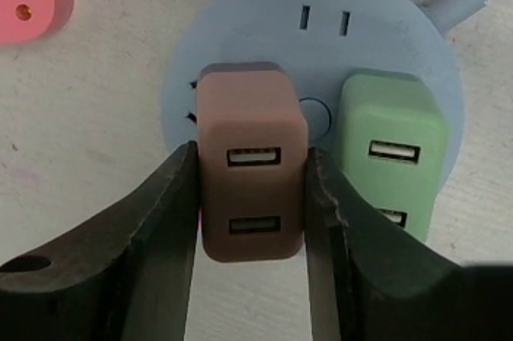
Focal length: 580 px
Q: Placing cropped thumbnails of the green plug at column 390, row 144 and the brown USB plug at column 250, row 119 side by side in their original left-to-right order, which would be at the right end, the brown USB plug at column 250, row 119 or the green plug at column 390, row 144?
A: the green plug
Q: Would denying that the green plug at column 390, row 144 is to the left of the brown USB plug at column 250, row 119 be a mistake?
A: no
